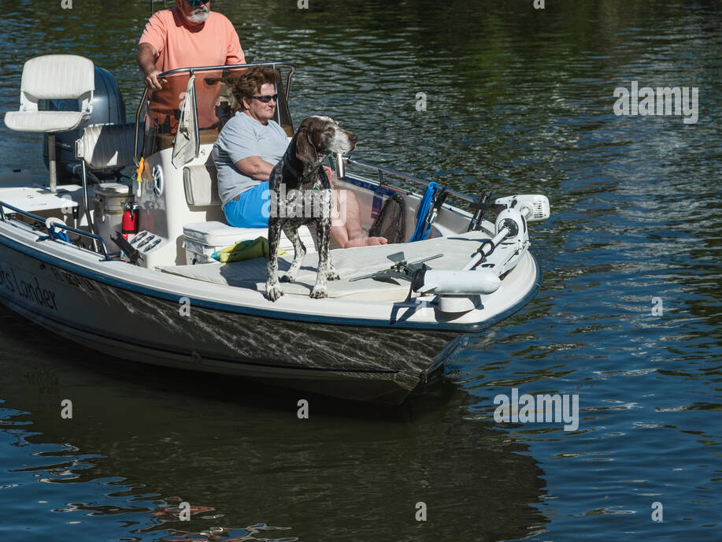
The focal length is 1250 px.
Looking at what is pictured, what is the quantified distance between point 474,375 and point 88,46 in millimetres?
18187

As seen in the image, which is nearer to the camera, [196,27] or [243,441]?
[243,441]

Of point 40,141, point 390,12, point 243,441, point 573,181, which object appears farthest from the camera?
point 390,12

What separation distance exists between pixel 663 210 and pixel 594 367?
14.2ft

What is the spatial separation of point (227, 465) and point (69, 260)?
2.07 metres

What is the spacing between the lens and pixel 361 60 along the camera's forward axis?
23.2m

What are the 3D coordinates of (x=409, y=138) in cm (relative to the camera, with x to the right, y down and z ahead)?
(65, -176, 1656)

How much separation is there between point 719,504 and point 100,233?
5.17m

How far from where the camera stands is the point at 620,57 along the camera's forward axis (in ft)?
75.0

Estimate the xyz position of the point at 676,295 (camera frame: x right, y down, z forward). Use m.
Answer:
(2.64, 0.21, 10.59)

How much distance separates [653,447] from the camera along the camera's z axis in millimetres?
7925

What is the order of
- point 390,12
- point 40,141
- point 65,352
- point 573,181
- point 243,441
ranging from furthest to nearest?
1. point 390,12
2. point 40,141
3. point 573,181
4. point 65,352
5. point 243,441

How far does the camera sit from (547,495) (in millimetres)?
7403

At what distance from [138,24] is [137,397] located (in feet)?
69.0

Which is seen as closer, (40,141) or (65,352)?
(65,352)

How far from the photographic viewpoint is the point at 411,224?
938cm

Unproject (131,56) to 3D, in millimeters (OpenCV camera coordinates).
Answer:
(-4377, -4100, 23625)

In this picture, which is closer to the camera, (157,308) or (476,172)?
(157,308)

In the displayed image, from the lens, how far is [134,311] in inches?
339

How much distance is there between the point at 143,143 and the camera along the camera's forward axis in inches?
366

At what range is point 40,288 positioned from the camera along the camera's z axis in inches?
373

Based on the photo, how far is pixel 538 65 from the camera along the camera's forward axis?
22.4 m

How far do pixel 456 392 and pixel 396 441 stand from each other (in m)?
0.91
